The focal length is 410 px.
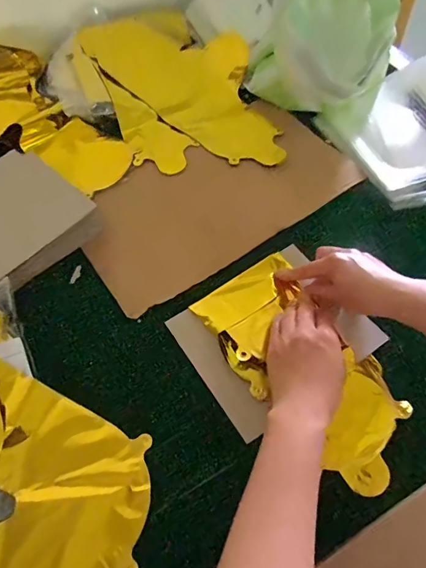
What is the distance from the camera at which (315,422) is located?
0.35m

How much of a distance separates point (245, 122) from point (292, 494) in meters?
0.53

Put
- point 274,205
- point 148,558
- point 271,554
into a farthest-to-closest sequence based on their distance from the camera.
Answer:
point 274,205 > point 148,558 > point 271,554

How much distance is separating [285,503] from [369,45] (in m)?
0.65

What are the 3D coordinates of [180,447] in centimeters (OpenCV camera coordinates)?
(-3.2, 16.3, 40.8)

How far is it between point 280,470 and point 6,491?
0.26 metres

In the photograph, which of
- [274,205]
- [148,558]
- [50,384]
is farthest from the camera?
[274,205]

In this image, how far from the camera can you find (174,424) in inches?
16.53

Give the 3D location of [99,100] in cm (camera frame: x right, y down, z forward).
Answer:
(-18.6, -30.0, 66.5)

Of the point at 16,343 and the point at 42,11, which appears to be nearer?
the point at 16,343

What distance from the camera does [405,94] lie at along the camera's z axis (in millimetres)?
631

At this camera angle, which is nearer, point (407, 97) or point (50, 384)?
point (50, 384)

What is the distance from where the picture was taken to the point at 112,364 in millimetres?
457

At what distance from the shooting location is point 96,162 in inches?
24.50

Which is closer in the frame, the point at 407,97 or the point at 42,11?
the point at 407,97

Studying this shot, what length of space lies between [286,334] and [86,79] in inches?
22.34

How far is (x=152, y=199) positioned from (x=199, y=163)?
0.09m

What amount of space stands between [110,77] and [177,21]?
0.734 feet

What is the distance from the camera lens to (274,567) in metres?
0.28

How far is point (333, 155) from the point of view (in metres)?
0.60

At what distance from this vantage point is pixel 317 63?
0.54 metres

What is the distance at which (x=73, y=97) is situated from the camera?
2.242 ft

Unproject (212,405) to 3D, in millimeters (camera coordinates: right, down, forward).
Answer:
(-1, 126, 427)
